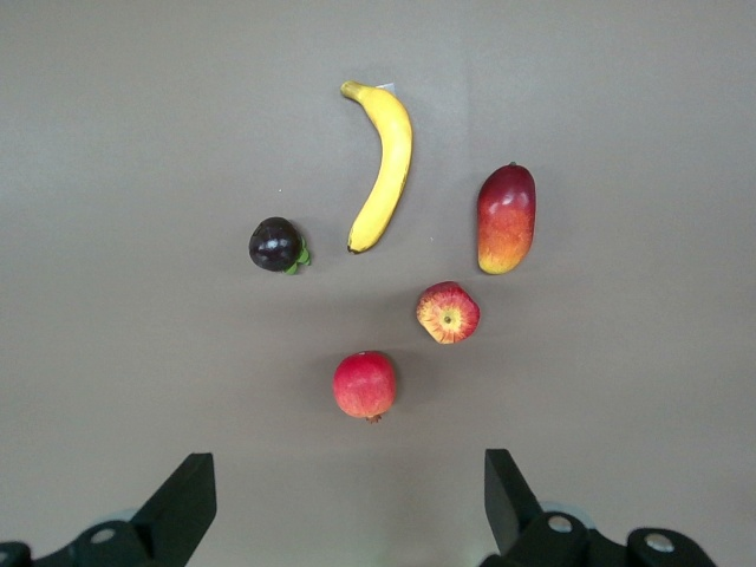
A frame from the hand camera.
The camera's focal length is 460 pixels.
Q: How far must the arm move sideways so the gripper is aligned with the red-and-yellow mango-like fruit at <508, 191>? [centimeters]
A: Right: 14.3 cm.
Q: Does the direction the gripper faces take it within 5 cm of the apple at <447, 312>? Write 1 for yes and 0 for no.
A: 0
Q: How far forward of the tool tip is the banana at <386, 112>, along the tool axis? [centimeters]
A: 34.9 cm.
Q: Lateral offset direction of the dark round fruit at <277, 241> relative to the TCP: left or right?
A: Left.
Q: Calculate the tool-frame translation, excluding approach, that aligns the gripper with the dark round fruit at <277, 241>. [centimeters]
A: Left: 10.7 cm and up: 8.4 cm.
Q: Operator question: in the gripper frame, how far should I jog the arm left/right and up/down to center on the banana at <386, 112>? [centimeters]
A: Right: 1.5 cm and up: 22.2 cm.
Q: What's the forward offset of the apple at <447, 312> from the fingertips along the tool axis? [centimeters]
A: 34.5 cm.
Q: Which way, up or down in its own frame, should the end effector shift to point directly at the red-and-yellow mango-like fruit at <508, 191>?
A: Up.
